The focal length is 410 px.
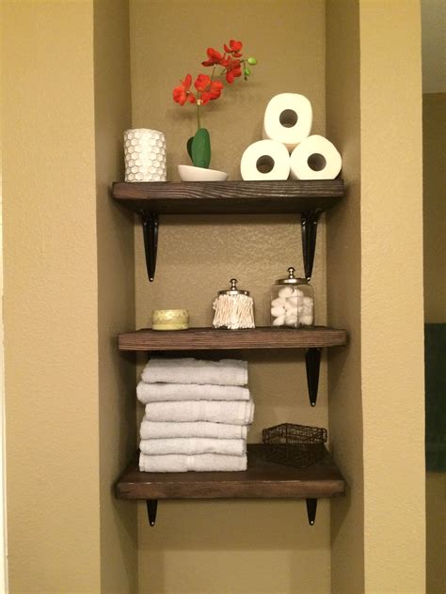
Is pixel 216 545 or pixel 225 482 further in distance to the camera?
pixel 216 545

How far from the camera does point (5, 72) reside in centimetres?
90

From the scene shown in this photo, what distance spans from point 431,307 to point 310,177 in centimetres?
81

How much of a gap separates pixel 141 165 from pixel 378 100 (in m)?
0.57

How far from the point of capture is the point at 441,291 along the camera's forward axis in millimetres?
1518

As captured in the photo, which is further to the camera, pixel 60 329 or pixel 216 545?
pixel 216 545

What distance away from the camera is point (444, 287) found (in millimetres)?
1520

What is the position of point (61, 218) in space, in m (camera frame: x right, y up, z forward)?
(-0.36, 0.17, 0.91)

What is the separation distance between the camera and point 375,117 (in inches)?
35.7

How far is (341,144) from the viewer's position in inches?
41.5

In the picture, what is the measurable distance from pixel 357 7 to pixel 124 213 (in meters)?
0.75

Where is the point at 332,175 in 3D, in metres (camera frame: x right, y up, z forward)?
(0.27, 0.30, 1.02)

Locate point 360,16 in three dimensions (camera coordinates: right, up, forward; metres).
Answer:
(0.31, 0.62, 0.91)

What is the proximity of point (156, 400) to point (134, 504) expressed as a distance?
389 millimetres

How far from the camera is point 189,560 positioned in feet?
4.01

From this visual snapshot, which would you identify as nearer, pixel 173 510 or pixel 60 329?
pixel 60 329

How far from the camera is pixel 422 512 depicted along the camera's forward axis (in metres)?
0.90

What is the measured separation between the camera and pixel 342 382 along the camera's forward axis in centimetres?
106

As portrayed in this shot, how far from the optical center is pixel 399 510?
0.90 meters

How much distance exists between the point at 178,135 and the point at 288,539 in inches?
49.3

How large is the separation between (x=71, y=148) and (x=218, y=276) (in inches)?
20.8
